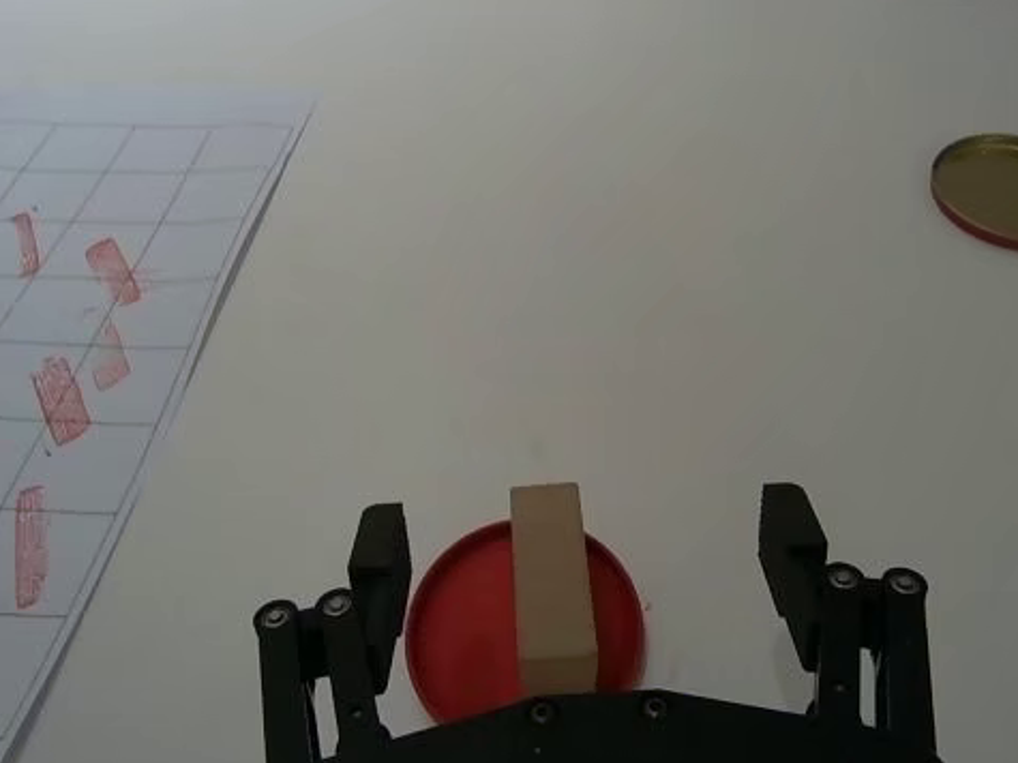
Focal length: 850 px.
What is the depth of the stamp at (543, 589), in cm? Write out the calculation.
Physical size ≈ 1.8 cm
Endpoints: (516, 591), (590, 587)
Size in pixels = sqrt((590 - 516)^2 + (591 - 587)^2) = 74 px
Distance from the camera = focal length * physical size / size in pixels = 850 * 1.8 / 74 = 20.7 cm
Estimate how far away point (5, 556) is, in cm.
25.8
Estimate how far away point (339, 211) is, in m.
0.349
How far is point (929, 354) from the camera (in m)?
0.291
